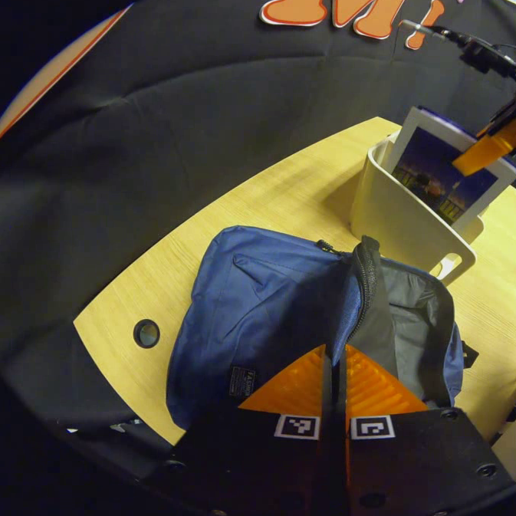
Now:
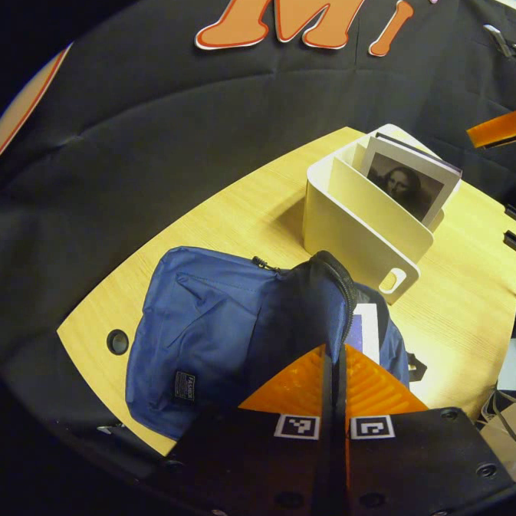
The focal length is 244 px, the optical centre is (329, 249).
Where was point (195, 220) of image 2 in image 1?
[234, 202]
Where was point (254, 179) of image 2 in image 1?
[295, 163]
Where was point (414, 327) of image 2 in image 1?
[461, 314]
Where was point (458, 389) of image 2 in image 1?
[500, 377]
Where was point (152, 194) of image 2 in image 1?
[193, 171]
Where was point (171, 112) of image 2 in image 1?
[225, 82]
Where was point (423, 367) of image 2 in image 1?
[474, 354]
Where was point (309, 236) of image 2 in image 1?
[358, 219]
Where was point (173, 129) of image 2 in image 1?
[224, 102]
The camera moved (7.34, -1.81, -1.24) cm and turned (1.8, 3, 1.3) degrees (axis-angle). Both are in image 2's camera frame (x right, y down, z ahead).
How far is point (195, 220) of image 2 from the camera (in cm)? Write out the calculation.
Match in image 1: (234, 202)
Lens distortion: too large to triangulate
Depth ≈ 48.1 cm
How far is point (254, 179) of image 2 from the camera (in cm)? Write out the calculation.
Match in image 1: (295, 163)
Lens distortion: too large to triangulate
Depth ≈ 58.9 cm
